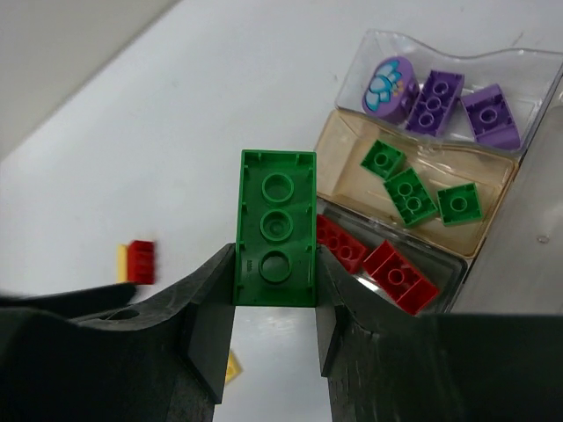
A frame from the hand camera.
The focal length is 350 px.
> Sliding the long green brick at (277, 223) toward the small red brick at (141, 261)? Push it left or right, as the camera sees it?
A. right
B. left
B
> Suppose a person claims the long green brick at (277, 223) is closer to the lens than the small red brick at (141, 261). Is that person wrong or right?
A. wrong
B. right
B
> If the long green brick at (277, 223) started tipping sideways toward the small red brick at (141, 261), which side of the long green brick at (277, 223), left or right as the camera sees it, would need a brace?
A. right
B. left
B
